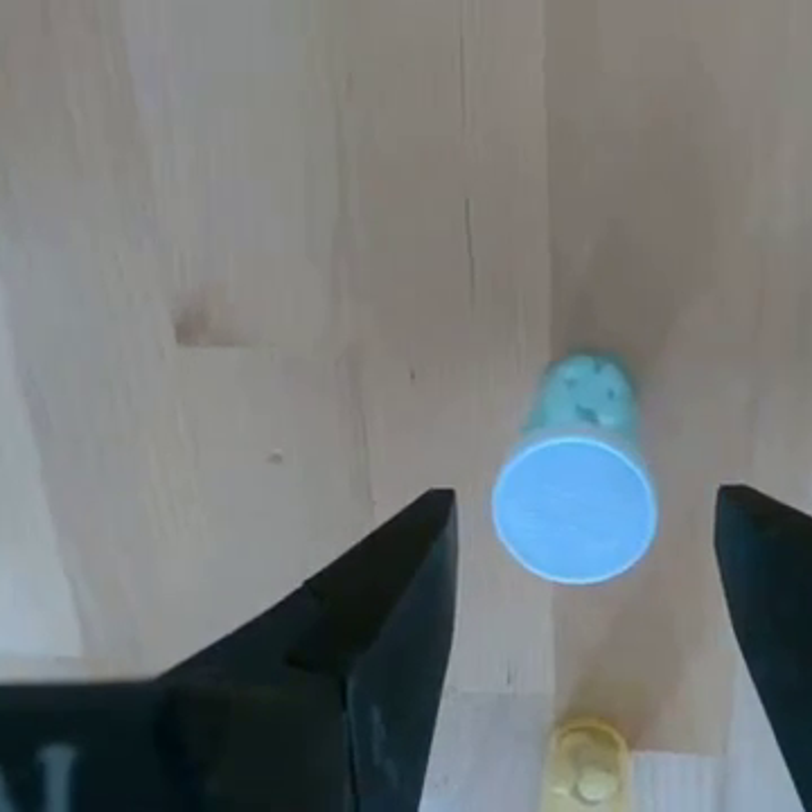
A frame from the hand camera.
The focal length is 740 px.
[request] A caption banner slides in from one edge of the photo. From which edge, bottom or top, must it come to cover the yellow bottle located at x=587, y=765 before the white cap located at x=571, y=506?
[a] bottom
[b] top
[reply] a
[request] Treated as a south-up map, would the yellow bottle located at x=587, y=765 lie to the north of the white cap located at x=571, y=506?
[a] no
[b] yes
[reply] b
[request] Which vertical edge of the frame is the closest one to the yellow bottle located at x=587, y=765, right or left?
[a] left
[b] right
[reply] b
